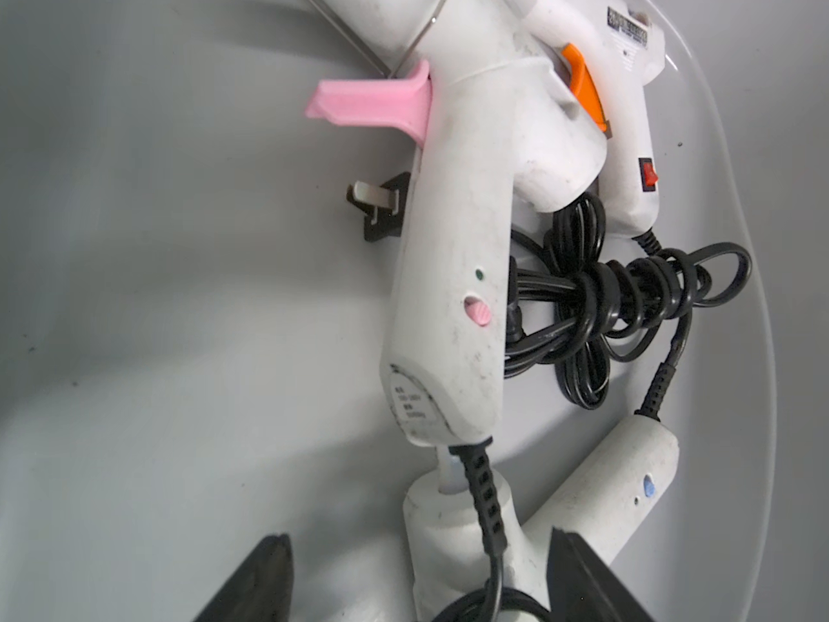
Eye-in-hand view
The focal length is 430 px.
If a person described the white glue gun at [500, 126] as being to the left of the pink trigger here, did they get it right?
Answer: no
Which appears later when sweeping across the photo from right to left, the pink trigger or the white glue gun?
Answer: the pink trigger
